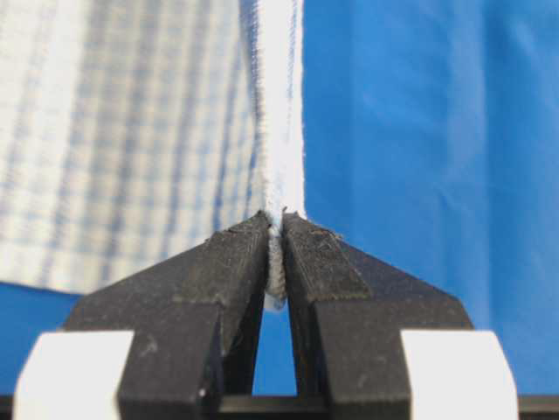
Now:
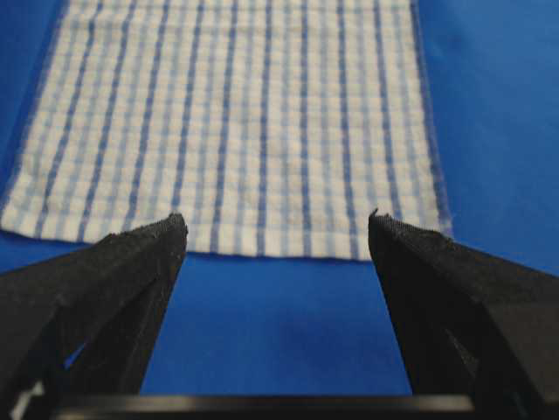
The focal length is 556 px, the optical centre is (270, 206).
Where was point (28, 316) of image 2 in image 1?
on the gripper
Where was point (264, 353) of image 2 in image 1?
out of view
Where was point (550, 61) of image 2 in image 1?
out of view
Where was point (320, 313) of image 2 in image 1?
out of view
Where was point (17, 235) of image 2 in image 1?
out of view
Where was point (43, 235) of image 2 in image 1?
out of view
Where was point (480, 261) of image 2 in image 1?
on the gripper
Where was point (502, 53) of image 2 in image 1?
out of view
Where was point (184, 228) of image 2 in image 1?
moved
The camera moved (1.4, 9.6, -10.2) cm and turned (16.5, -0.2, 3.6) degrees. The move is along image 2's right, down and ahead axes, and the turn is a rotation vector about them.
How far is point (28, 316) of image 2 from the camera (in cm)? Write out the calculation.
Match in image 1: it moves with the camera, so can't triangulate
Depth by eye ≈ 9.2 cm
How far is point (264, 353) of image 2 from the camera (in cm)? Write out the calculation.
Match in image 1: out of view, so can't triangulate
Depth by eye ≈ 28.3 cm
